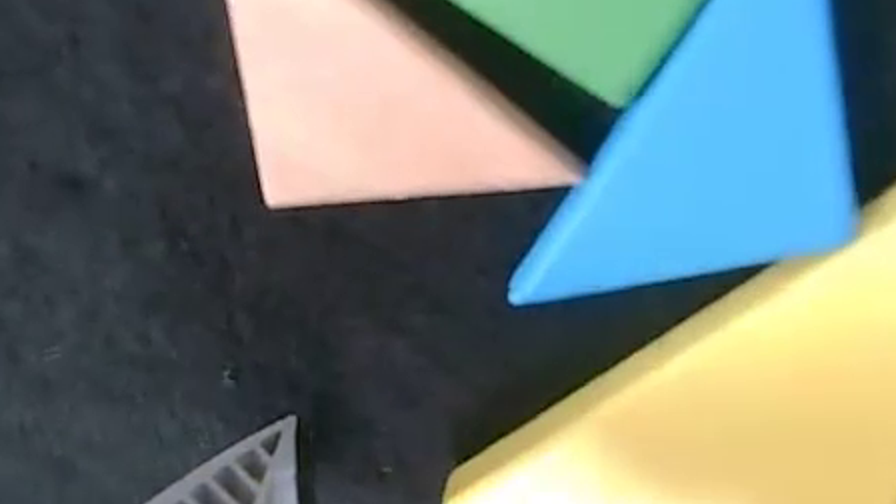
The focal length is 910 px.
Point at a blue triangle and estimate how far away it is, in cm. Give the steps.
Location: (717, 161)
Edge pixels: (652, 79), (854, 225)
Apparent span = √((854 − 652)² + (225 − 79)²) = 249 px
Actual span ≈ 2.6 cm
Distance from the camera = focal length × actual span / apparent span = 910 × 2.6 / 249 = 9.5 cm
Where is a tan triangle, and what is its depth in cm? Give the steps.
Location: (337, 91)
Edge pixels: (260, 179), (401, 13)
Apparent span = √((401 − 260)² + (179 − 13)²) = 218 px
Actual span ≈ 2.5 cm
Distance from the camera = focal length × actual span / apparent span = 910 × 2.5 / 218 = 10.4 cm
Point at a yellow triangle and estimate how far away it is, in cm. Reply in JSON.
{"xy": [737, 481], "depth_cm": 11.0}
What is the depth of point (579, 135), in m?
0.103
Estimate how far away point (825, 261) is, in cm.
9.8
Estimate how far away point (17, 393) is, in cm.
13.4
